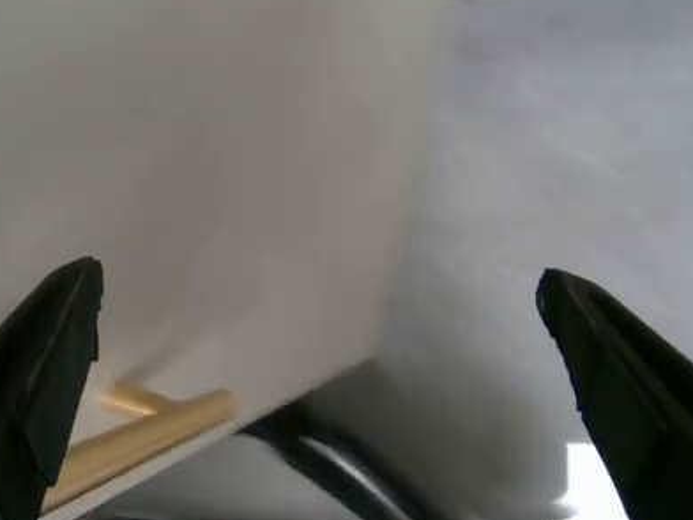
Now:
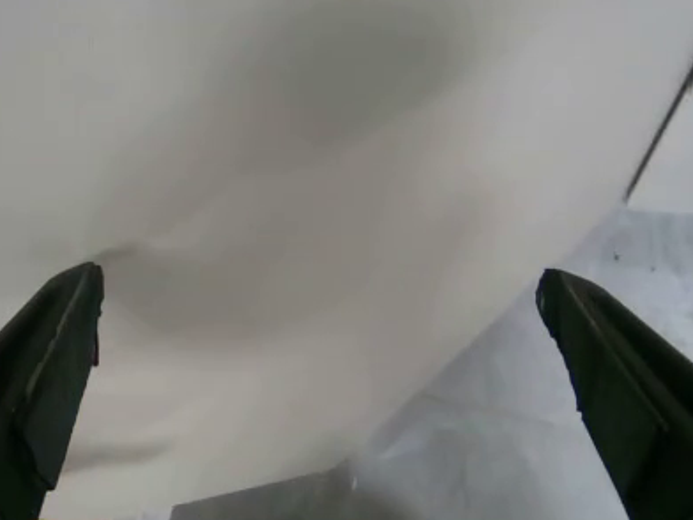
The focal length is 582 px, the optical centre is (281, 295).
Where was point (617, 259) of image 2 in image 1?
[464, 46]
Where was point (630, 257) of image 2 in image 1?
[474, 42]
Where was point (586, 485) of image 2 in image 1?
[476, 259]
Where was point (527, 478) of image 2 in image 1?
[427, 267]
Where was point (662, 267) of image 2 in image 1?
[503, 44]
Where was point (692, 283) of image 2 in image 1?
[531, 52]
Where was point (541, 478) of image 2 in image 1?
[439, 264]
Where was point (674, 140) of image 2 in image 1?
out of view
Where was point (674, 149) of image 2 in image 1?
out of view
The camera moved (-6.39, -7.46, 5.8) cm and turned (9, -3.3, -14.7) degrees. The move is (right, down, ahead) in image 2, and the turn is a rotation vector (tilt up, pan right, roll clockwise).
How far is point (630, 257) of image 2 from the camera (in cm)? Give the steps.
Match in image 1: (474, 42)
Lens distortion: small
Corrected for the turn = (474, 42) rotated by (-9, 3.3, 14.7) degrees = (547, 198)
Parallax in x = 547 − 630 = -83 px
Pixels from centre = 547 − 281 = 266 px
Depth = (focal length × move right − pixels from centre × move ahead) / parallax = (582 × (-6.39) − 266 × 5.8) / (-83) = (-3718.98 − 1542.8) / (-83) = -5261.78 / (-83) = 63.4 cm
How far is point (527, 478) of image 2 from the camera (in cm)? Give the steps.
Match in image 1: (427, 267)
Lens distortion: small
Corrected for the turn = (427, 267) rotated by (-9, 3.3, 14.7) degrees = (455, 402)
Parallax in y = 402 − 478 = -76 px
Pixels from centre = 402 − 295 = 107 px
Depth = (focal length × move down − pixels from centre × move ahead) / parallax = (582 × (-7.46) − 107 × 5.8) / (-76) = (-4341.72 − 620.6) / (-76) = -4962.32 / (-76) = 65.3 cm
